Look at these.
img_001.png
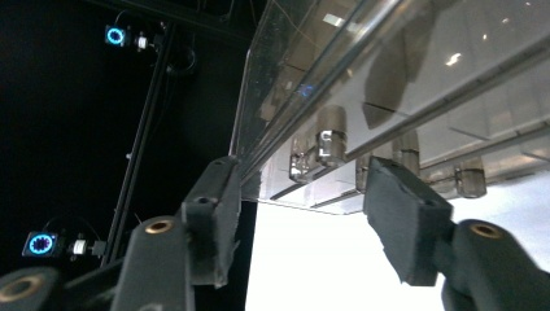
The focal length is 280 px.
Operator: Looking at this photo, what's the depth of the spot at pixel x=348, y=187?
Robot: The depth is 0.159 m.
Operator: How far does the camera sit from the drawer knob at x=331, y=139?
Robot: Around 0.081 m.
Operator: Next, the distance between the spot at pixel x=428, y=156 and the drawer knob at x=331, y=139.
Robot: I'd say 0.036 m.
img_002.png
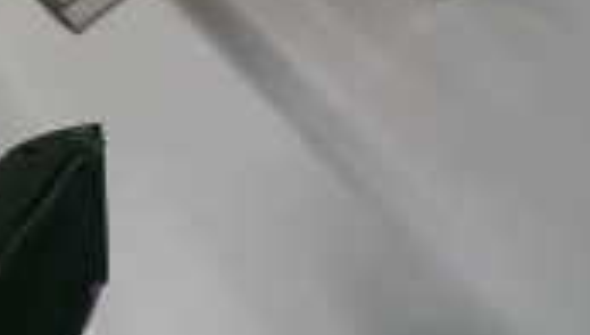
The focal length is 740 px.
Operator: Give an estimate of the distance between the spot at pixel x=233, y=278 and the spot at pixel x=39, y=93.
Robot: 0.086 m or so.
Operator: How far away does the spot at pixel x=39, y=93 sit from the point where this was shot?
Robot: About 0.216 m from the camera.
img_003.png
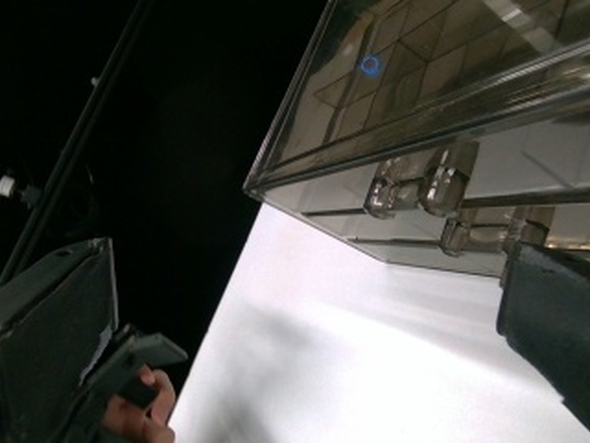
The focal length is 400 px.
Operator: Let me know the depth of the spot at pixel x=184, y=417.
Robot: I'd estimate 0.458 m.
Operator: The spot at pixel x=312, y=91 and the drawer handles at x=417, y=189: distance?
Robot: It comes to 0.124 m.
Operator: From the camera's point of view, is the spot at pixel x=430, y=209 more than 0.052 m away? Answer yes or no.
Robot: yes
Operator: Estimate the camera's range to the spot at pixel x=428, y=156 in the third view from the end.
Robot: I'd say 0.092 m.
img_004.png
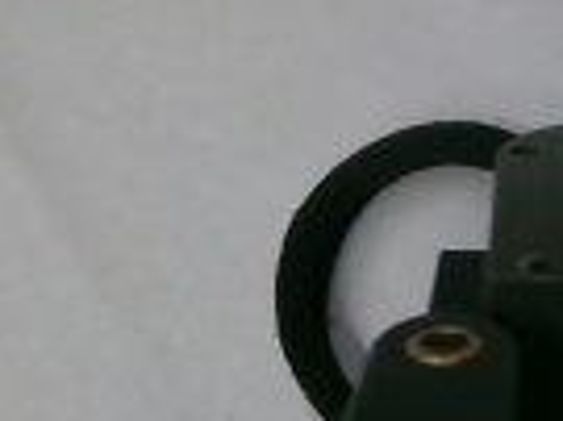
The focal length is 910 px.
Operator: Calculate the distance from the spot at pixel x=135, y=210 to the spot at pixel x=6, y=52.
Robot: They're about 0.037 m apart.
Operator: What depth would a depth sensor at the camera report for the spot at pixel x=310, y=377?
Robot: Somewhere near 0.119 m.
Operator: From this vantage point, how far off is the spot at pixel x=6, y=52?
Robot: Depth: 0.153 m.
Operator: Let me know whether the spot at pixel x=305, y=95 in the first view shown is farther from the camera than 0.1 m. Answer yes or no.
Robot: no
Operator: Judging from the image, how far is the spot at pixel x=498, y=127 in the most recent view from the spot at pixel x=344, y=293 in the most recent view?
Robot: Estimated: 0.029 m.
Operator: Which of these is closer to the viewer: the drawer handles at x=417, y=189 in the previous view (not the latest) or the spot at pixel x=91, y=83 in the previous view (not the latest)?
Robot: The drawer handles at x=417, y=189 in the previous view (not the latest) is nearer the lens.
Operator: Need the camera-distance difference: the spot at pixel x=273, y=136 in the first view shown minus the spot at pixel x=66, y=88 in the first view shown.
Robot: Just about -0.925 m.
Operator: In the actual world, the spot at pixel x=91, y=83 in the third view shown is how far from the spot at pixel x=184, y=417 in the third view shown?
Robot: They're about 0.866 m apart.
